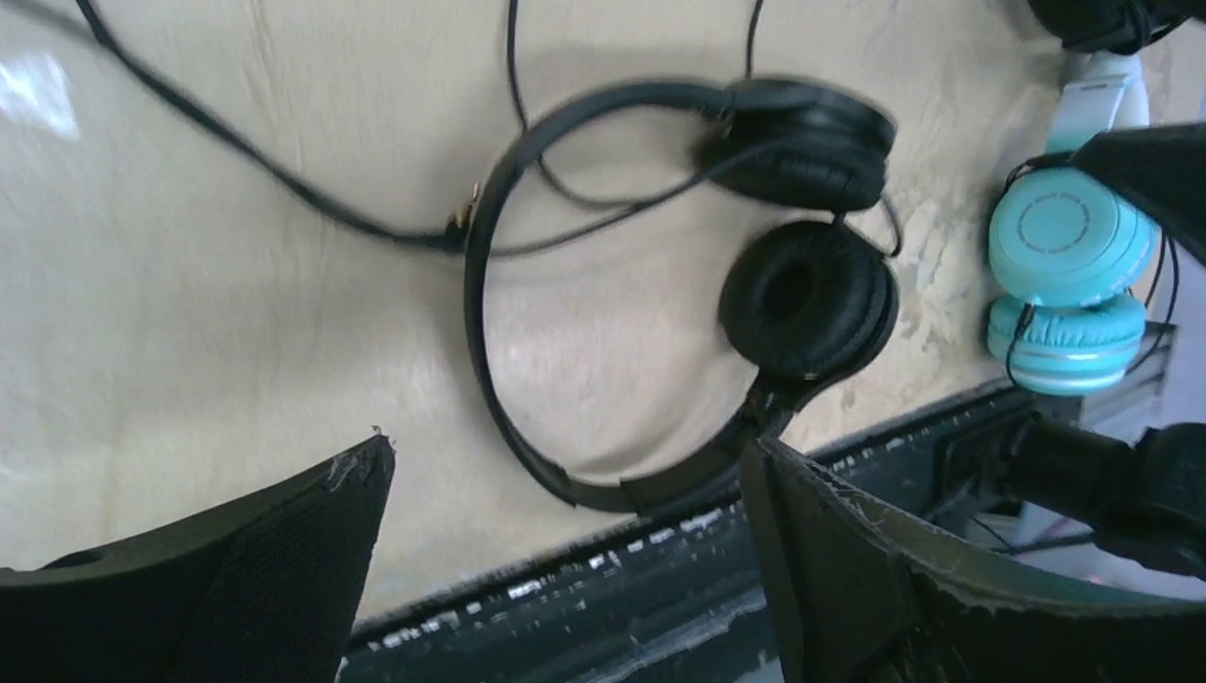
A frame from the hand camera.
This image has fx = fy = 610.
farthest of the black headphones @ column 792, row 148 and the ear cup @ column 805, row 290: The ear cup
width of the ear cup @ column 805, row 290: 6.6 centimetres
